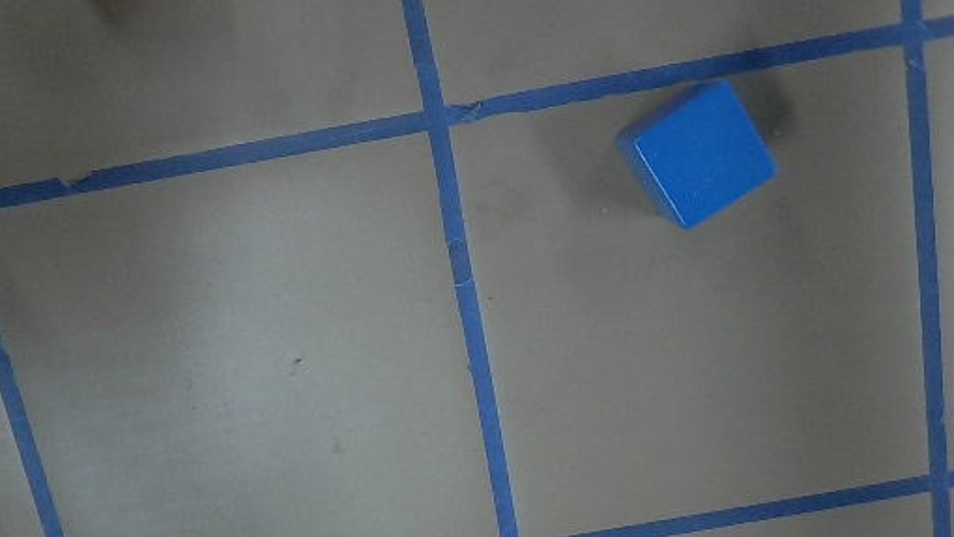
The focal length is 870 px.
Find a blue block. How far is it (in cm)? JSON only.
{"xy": [698, 154], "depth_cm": 38.8}
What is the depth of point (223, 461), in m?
0.470
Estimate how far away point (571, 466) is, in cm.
47.3
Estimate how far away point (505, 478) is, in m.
0.474
